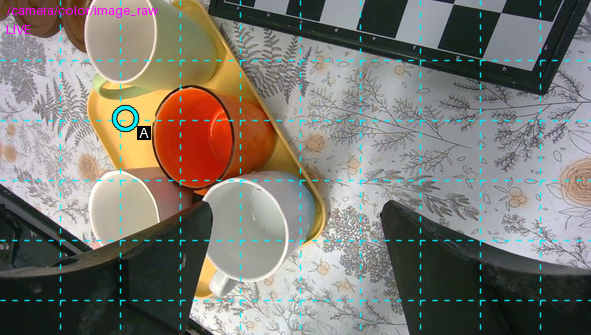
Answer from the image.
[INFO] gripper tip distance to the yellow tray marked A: 13 inches
